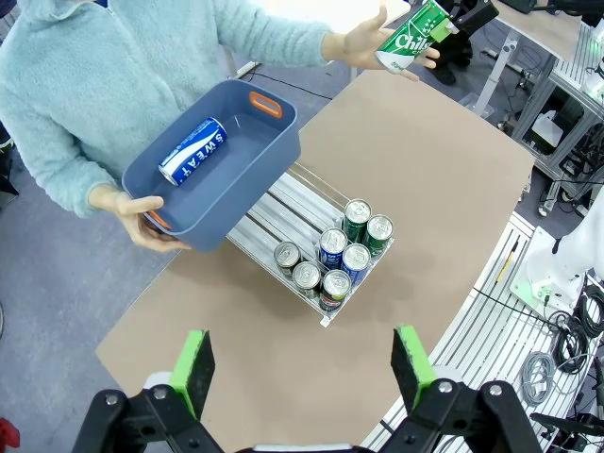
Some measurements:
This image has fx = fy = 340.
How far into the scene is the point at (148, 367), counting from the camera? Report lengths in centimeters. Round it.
68 cm

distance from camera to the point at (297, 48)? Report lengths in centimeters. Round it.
62 cm

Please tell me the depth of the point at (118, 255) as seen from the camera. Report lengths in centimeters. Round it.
174 cm

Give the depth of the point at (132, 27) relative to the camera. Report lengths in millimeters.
485 mm

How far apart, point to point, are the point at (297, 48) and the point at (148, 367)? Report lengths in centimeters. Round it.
76 cm

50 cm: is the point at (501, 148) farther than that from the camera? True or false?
true

